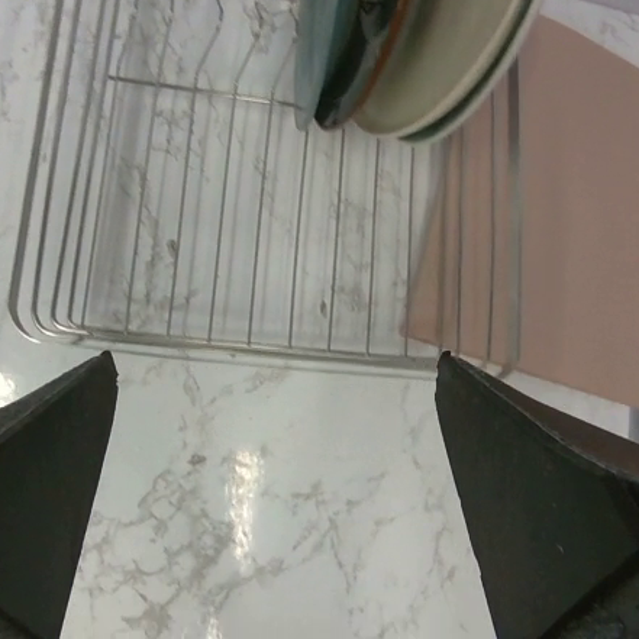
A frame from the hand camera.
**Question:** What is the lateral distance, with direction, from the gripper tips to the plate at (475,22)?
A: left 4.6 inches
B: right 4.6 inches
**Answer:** B

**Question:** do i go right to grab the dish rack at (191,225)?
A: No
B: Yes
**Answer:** A

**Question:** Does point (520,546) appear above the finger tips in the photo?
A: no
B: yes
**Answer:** A

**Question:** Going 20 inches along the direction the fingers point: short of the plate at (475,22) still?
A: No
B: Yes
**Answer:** A

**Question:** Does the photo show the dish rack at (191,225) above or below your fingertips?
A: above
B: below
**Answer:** A

